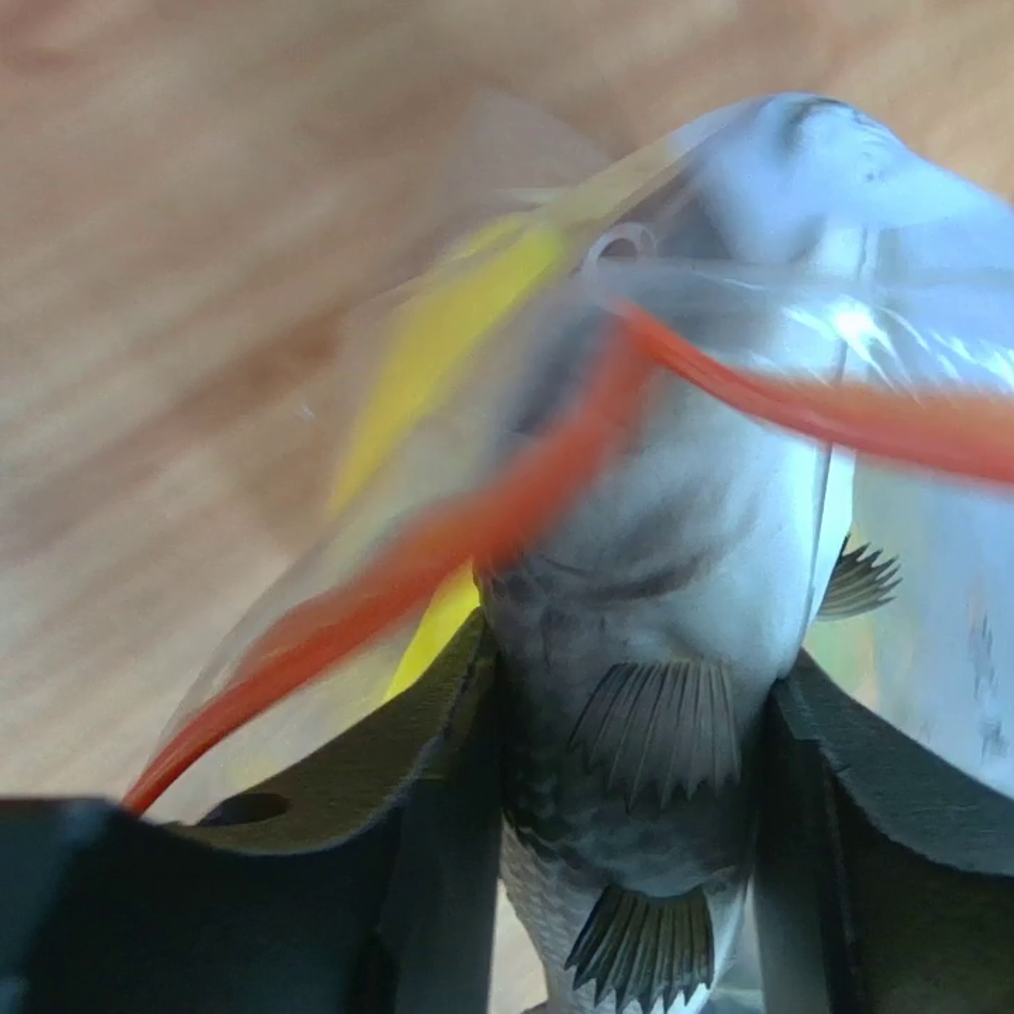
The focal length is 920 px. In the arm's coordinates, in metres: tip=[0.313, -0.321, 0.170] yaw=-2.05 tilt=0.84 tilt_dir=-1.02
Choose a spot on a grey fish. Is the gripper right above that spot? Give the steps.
Grey fish: pixel (659, 613)
Where the gripper would land: (392, 495)
Offset right in the image ≈ -0.015 m (measured parallel to the ground, though from here the point appears right of the landing spot)
Offset up in the image ≈ 0.015 m (measured parallel to the ground, though from here the point appears below the landing spot)
Image right, in the arm's axes = (cos(yaw), sin(yaw)) = (cos(-2.05), sin(-2.05)) = (-0.461, -0.887)
Image up, in the arm's axes = (-sin(yaw), cos(yaw)) = (0.887, -0.461)
Move = offset right × image right + offset up × image up = -0.015 × (-0.461, -0.887) + 0.015 × (0.887, -0.461) = (0.020, 0.006) m
Goal = tip + move = (0.313, -0.321) + (0.020, 0.006) = (0.333, -0.315) m
Length of the move = √(0.020² + 0.006²) = 0.021 m
Lined up (within 0.02 m)? 0.021 ≥ 0.02, so no
